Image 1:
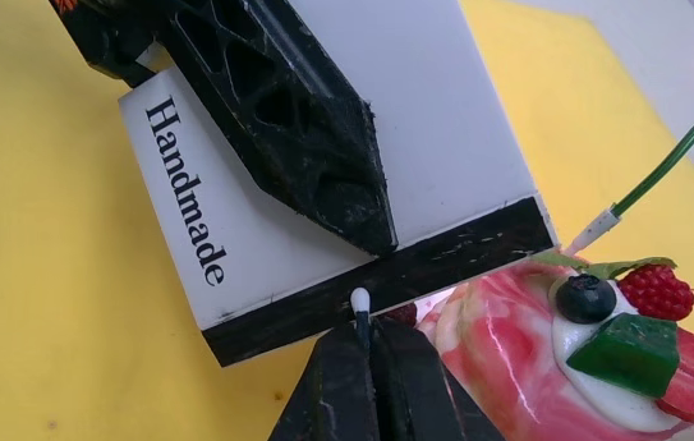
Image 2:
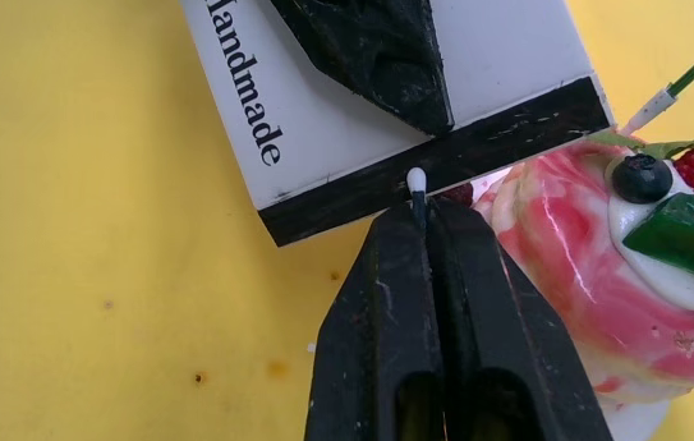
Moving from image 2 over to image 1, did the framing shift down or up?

Up

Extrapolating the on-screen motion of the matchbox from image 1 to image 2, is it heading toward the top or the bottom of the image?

The top

